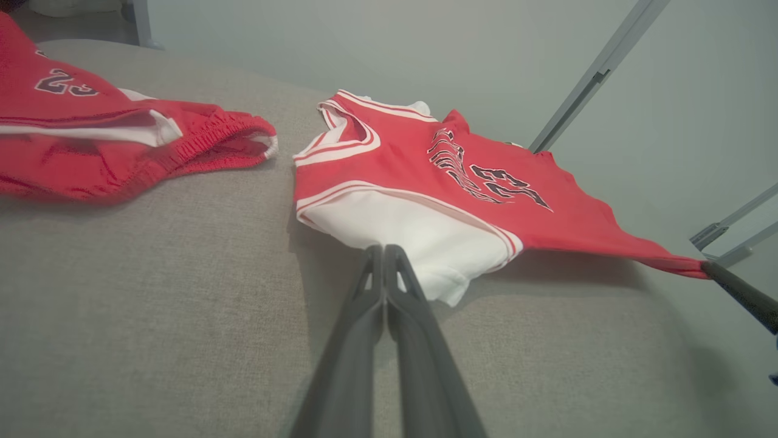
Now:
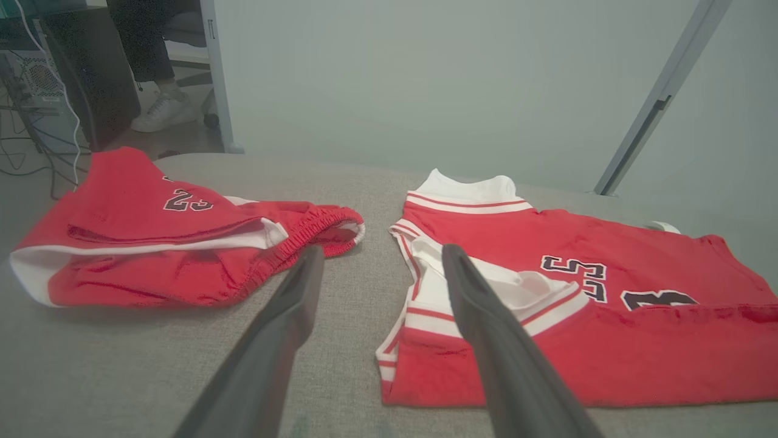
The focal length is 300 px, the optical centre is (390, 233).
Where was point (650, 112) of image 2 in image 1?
[589, 82]
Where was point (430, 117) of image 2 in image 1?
[380, 47]
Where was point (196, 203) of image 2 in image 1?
[76, 87]
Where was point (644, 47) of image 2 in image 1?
[598, 14]
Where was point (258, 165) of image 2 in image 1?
[170, 63]
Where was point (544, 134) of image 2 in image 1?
[491, 87]
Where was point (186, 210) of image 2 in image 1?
[63, 94]
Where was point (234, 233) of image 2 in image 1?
[119, 124]
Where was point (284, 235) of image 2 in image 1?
[178, 133]
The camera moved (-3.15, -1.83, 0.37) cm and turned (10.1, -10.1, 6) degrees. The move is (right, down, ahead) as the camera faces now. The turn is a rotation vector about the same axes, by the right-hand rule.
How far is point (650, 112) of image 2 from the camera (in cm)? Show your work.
Match in image 1: (589, 82)
Lens distortion: too large to triangulate
Estimated depth: about 69.9 cm
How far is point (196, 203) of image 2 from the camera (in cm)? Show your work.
Match in image 1: (76, 87)
Lens distortion: too large to triangulate
Estimated depth: about 25.2 cm
